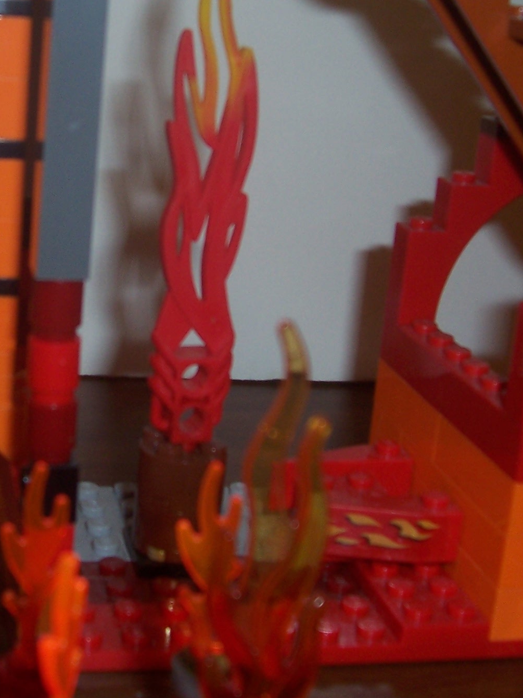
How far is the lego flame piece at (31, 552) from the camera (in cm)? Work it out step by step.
Edges: (62, 493), (12, 663)
True span ≈ 2.2 cm
Span in the image = sqrt((62 - 12)^2 + (663 - 493)^2) = 177 px
Focal length ≈ 1310 px
Distance from the camera = focal length * true span / span in the image = 1310 * 2.2 / 177 = 16.3 cm
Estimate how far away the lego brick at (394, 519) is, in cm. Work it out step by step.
Edges: (329, 520), (461, 527)
True span ≈ 2.4 cm
Span in the image = sqrt((461 - 329)^2 + (527 - 520)^2) = 132 px
Distance from the camera = focal length * true span / span in the image = 1310 * 2.4 / 132 = 23.8 cm
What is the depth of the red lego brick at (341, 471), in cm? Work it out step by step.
Edges: (286, 460), (412, 473)
True span ≈ 2.4 cm
Span in the image = sqrt((412 - 286)^2 + (473 - 460)^2) = 127 px
Distance from the camera = focal length * true span / span in the image = 1310 * 2.4 / 127 = 24.8 cm
